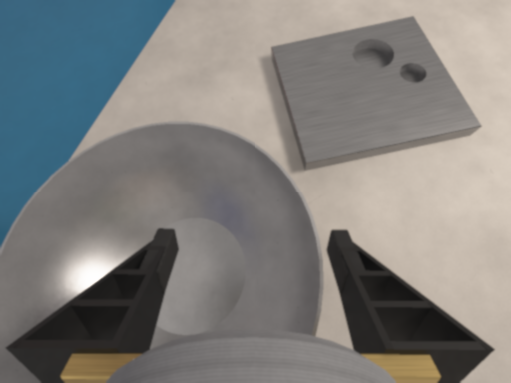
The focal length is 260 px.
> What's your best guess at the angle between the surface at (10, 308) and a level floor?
78°
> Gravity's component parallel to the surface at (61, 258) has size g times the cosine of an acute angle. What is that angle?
33°
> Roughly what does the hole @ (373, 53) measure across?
1.5 inches
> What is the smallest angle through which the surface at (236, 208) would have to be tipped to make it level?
40°
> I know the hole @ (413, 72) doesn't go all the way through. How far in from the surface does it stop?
0.4 inches
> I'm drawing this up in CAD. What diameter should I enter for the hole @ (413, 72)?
0.9 inches
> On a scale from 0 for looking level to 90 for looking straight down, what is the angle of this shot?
69°
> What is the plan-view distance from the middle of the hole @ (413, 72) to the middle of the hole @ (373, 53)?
1.6 inches
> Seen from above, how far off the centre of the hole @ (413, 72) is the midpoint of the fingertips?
8.4 inches
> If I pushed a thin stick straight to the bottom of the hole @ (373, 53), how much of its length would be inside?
0.4 inches
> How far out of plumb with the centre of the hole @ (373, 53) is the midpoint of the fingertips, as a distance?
8.6 inches
